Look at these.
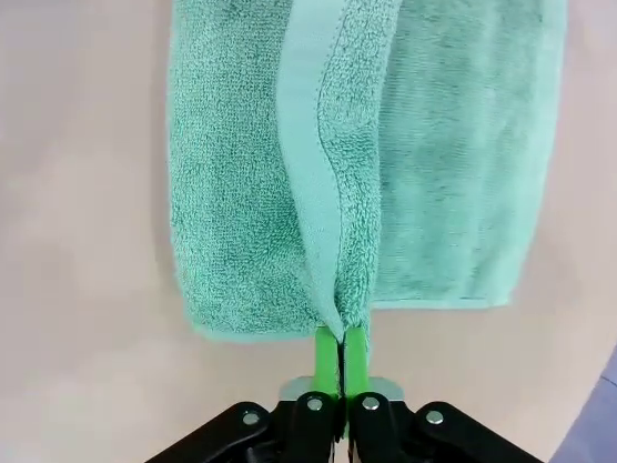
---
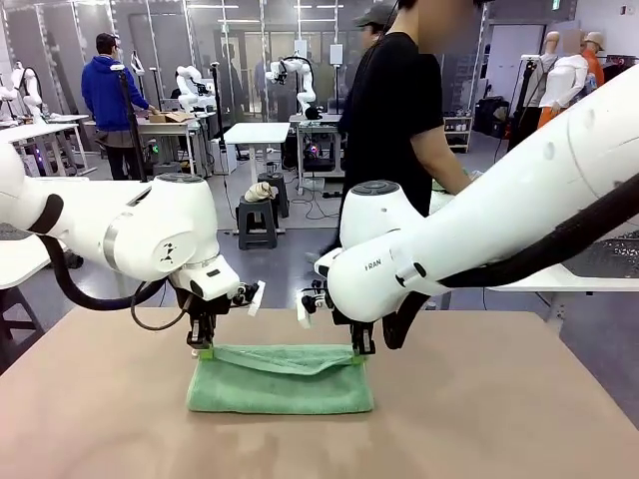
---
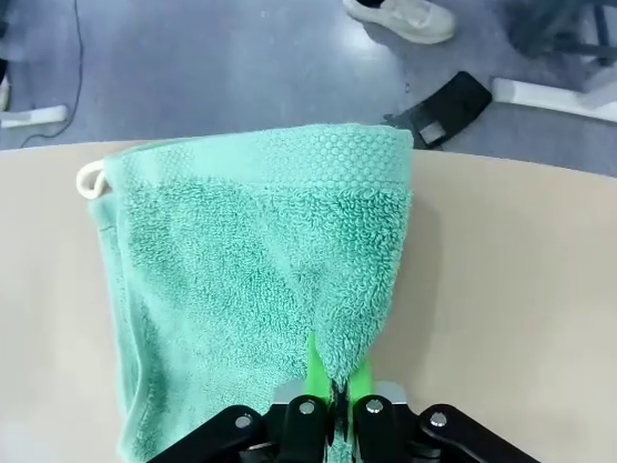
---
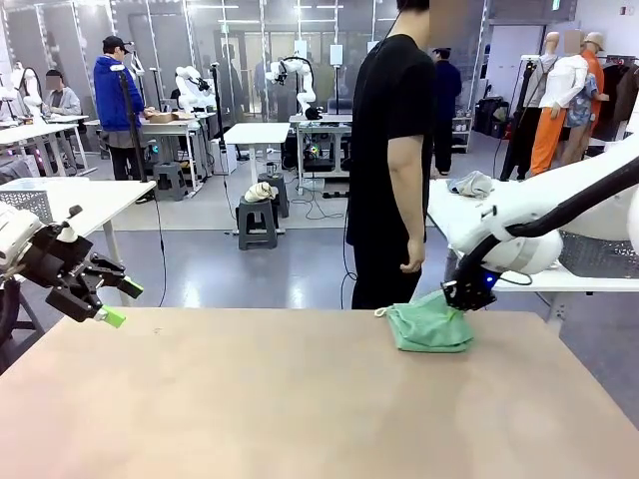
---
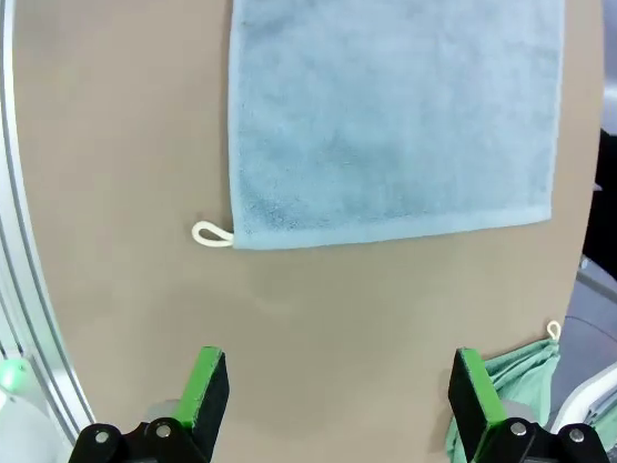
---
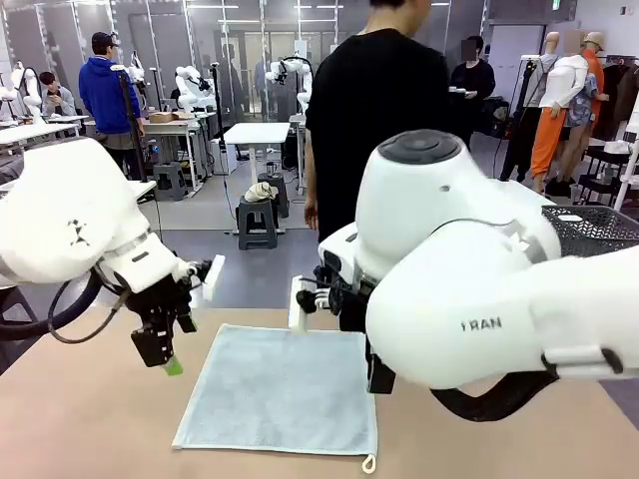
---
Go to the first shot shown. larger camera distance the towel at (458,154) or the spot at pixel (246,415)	towel at (458,154)
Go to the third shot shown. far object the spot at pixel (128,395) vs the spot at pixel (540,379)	spot at pixel (128,395)
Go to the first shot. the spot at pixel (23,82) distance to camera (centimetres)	15.9
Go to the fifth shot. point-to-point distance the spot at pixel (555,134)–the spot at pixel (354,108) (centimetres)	24.1
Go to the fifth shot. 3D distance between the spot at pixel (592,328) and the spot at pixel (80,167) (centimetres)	258.6
